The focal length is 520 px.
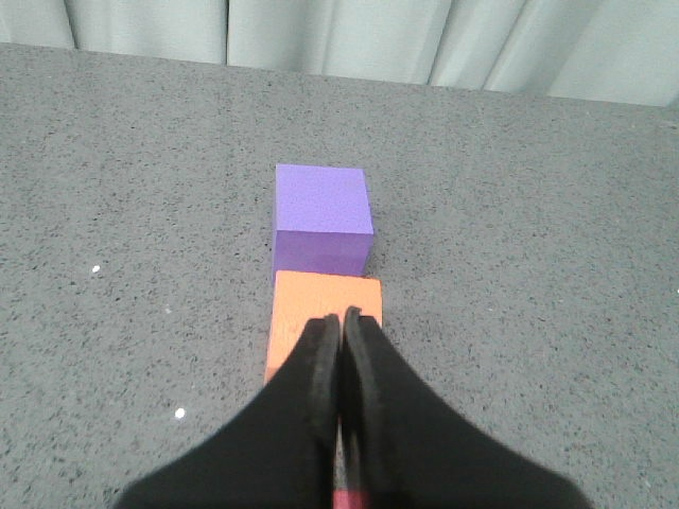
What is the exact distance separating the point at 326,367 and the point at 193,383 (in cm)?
23.4

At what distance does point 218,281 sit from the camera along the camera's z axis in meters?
0.353

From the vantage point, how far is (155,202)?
0.390 m

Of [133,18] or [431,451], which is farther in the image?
[133,18]

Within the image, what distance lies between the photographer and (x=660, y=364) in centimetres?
36.3

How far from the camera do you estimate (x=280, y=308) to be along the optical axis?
0.903ft

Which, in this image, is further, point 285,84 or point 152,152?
point 285,84

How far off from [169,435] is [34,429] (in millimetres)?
68

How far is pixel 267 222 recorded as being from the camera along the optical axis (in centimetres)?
39.5

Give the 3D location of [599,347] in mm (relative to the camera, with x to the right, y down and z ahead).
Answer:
(180, 81, 365)

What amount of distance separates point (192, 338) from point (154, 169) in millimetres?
158

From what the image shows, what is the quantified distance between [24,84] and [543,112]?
1.647 feet

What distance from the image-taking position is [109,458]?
10.64 inches

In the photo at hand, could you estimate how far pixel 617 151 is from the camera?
53.0 centimetres

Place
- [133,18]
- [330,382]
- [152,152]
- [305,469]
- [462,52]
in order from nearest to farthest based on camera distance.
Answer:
[305,469] → [330,382] → [152,152] → [133,18] → [462,52]

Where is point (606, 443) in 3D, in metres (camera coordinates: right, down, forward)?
(0.161, 0.129, 0.317)

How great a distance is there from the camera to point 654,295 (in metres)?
0.405

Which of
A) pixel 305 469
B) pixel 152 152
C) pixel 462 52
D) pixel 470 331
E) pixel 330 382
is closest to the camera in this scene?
pixel 305 469

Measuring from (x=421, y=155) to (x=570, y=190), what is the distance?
0.138 m

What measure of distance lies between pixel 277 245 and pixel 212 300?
60 mm

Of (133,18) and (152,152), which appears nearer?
(152,152)

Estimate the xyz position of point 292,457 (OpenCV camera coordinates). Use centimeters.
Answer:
(-0.6, 2.8, 6.4)

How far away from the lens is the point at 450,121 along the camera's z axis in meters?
0.520
